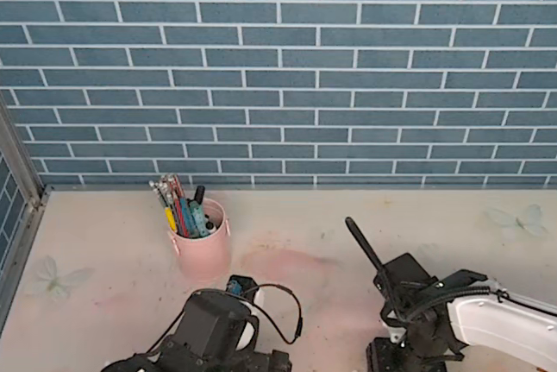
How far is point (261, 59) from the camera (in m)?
1.05
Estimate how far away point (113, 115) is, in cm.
113.6
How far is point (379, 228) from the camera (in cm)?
117.7
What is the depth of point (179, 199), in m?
1.00
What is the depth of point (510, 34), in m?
1.02
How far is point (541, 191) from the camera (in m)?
1.29
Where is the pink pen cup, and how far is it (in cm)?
(204, 258), 106.4 cm
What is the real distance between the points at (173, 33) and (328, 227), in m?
0.43
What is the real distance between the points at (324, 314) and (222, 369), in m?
0.39
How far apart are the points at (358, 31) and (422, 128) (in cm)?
23.2
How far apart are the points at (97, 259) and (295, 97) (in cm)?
45.0
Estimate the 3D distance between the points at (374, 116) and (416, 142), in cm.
10.5
